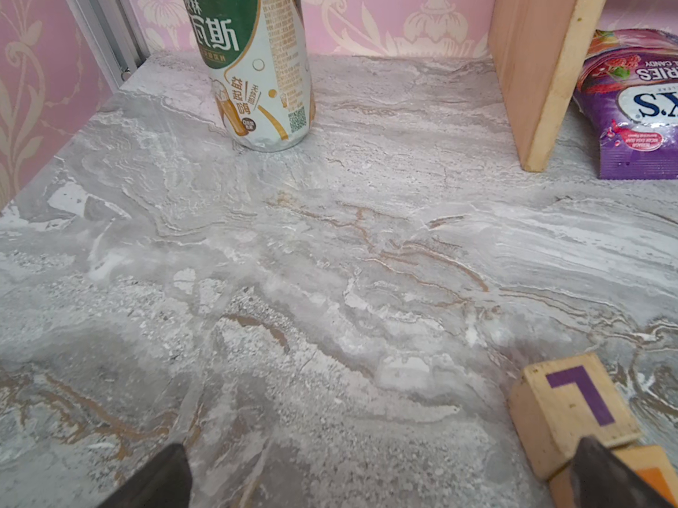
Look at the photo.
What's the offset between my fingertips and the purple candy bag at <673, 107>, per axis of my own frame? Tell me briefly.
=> Travel 19.3 centimeters right, 4.4 centimeters up and 20.5 centimeters forward.
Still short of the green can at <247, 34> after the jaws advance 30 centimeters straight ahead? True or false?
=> false
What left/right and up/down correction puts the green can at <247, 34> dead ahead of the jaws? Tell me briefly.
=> 7.4 centimeters left and 8.5 centimeters up, roughly.
